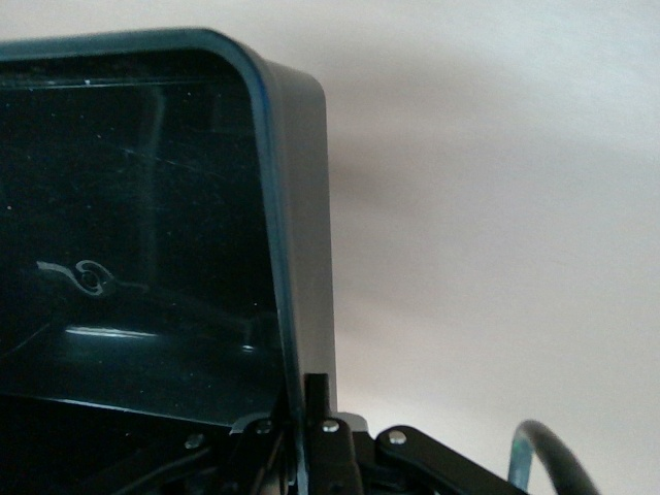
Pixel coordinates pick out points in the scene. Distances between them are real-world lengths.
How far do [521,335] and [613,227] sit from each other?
0.128 metres

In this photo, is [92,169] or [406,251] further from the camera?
[406,251]

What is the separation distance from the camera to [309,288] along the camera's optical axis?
13.8 centimetres

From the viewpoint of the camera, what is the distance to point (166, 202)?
0.228 meters

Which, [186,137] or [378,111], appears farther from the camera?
[378,111]

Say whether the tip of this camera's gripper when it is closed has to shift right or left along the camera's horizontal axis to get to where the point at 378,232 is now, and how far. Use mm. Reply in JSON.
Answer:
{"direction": "right", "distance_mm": 56}

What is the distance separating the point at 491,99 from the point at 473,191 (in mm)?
75

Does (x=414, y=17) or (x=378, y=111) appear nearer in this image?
(x=414, y=17)

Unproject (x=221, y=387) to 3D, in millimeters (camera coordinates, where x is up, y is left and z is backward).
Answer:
(-93, 75, -268)

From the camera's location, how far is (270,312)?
0.819 feet

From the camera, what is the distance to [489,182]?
33.6 centimetres

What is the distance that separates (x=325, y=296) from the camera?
0.550 feet

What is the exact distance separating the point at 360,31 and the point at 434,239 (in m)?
0.190

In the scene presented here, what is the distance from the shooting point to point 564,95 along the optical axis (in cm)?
29.4

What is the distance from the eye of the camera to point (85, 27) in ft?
1.327

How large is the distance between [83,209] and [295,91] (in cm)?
18.8

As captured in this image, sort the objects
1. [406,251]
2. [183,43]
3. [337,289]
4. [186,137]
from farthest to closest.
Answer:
[337,289] > [406,251] > [186,137] > [183,43]

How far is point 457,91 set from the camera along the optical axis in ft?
1.039

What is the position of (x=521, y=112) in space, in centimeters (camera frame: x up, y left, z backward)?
(10.6, -14.6, -30.8)

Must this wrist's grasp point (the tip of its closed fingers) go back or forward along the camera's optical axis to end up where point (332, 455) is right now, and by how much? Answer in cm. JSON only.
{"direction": "back", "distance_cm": 6.4}

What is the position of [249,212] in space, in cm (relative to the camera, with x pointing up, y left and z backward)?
(2.0, 4.6, -22.2)

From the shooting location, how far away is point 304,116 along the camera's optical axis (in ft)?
0.409

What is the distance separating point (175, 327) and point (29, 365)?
0.407 feet

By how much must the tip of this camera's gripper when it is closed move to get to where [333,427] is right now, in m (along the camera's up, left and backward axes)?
(0.007, -0.011, 0.047)

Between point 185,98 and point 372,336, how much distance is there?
1.059ft

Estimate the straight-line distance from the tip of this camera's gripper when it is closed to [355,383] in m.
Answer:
0.336

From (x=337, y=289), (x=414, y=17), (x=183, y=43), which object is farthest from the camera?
(x=337, y=289)
